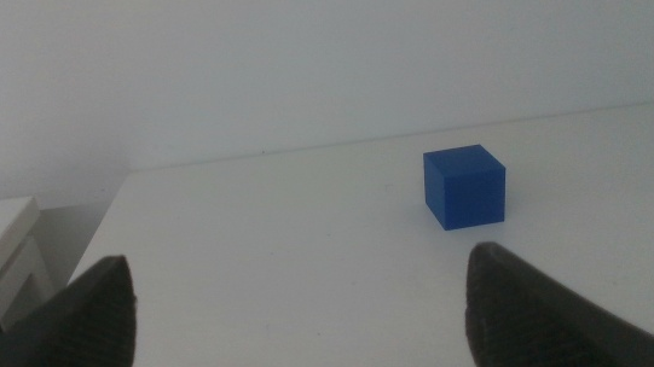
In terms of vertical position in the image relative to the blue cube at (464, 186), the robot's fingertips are further down.
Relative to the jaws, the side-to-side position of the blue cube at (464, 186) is 13.4 centimetres to the right.
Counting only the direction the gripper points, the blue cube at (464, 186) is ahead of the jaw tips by 28.5 centimetres.
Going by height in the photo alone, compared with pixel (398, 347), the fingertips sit higher.
